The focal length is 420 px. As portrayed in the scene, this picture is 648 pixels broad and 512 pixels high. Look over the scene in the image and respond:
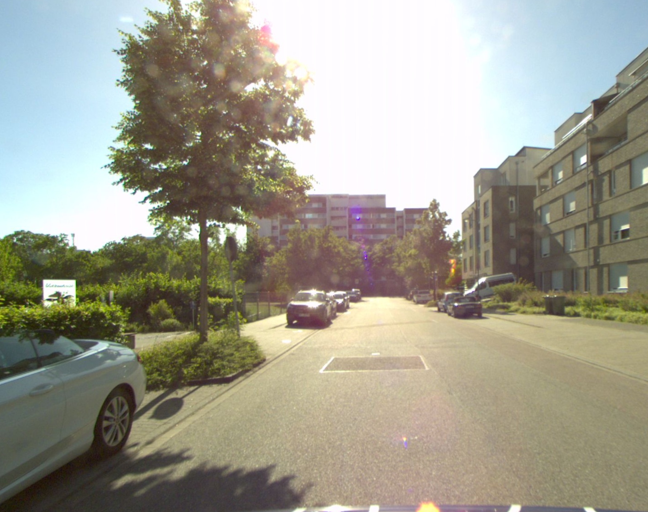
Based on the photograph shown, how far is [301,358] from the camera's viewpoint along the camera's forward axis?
35.0 feet

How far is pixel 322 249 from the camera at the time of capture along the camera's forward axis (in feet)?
159

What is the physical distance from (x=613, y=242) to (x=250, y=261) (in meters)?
55.5

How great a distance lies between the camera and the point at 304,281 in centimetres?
4661

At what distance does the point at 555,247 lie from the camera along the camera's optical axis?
32954mm

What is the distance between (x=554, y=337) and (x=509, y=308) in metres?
16.5

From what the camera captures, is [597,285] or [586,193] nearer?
[597,285]

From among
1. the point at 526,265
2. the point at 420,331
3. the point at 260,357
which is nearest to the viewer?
the point at 260,357

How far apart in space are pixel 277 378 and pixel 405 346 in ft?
17.8

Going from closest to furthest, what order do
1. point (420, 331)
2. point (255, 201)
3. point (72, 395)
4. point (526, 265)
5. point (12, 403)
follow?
point (12, 403) < point (72, 395) < point (255, 201) < point (420, 331) < point (526, 265)

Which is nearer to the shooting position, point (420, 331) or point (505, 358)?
point (505, 358)

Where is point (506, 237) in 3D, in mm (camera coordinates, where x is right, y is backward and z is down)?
(20288, -44300, -2011)

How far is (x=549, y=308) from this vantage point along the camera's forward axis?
2154cm

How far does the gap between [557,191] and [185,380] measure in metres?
34.1

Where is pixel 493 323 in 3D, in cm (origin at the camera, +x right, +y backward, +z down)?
(873, -2019, 341)

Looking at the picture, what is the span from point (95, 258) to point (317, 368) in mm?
74027

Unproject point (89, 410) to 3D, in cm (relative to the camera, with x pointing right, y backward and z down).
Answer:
(-204, -387, 138)

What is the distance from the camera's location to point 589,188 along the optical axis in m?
27.4

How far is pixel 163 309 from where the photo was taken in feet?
59.3

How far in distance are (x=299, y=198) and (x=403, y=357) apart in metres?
4.80

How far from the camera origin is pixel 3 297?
21807 mm

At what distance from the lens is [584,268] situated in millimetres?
27884

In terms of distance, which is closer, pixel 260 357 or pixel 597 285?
pixel 260 357
